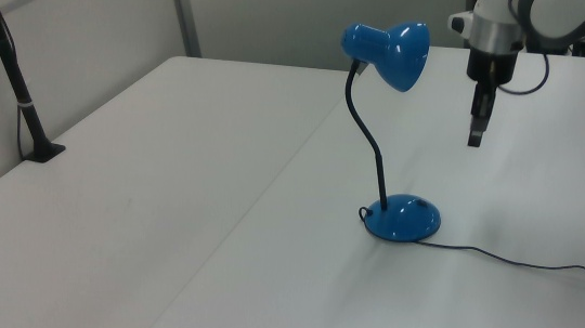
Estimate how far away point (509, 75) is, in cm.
104.4
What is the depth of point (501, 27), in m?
0.98
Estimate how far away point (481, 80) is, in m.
1.04
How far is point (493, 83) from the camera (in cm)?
104.2
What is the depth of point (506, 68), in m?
1.03
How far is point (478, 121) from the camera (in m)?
1.07
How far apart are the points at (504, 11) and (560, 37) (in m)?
0.13
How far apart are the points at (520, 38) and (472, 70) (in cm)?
8.8
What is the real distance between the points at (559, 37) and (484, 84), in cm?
18.4
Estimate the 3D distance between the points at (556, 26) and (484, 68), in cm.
17.8
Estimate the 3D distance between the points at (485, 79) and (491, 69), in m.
0.02
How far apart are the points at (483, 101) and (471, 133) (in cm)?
8.6
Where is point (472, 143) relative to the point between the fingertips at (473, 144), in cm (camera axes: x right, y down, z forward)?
-0.5, 0.0, -1.7
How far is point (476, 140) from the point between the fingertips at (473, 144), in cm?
2.2
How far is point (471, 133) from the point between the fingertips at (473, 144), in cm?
2.6
